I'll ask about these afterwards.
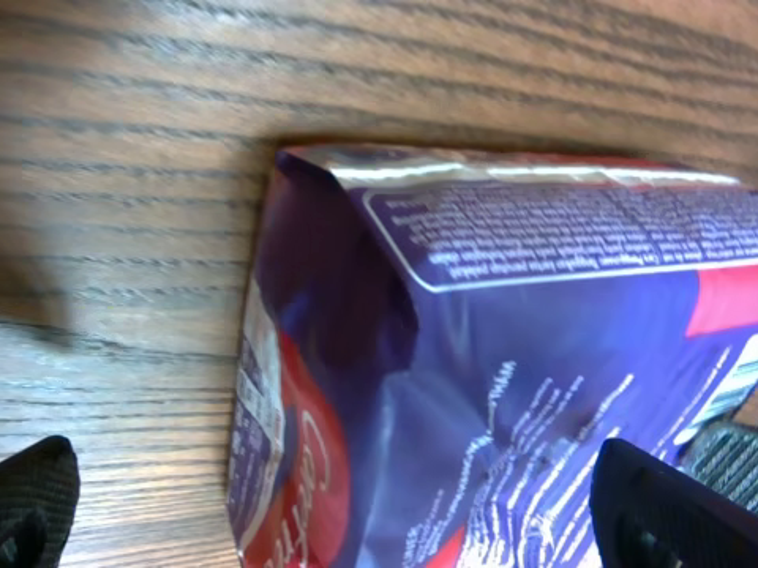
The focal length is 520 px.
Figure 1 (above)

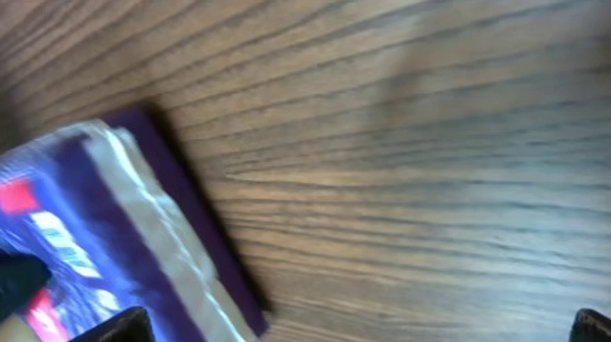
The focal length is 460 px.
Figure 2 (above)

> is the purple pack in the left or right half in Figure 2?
Left
